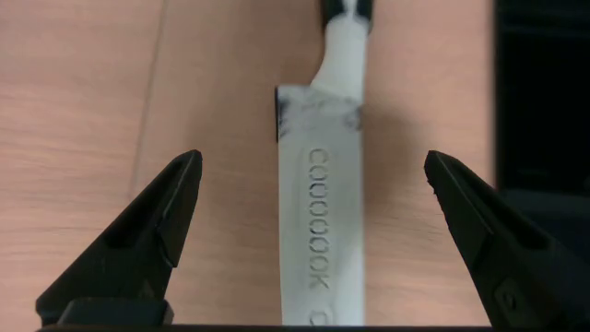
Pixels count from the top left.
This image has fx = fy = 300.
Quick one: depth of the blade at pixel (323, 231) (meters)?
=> 0.159 meters.
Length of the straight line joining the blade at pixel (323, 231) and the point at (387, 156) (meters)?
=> 0.060 meters.
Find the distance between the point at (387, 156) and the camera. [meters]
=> 0.179 meters.
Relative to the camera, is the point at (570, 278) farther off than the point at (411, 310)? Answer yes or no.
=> No.
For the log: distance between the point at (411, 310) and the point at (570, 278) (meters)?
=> 0.111 meters.
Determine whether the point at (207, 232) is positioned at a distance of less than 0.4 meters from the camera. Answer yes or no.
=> Yes.
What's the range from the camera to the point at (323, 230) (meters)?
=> 0.159 meters.
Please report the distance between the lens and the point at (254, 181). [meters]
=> 0.175 meters.
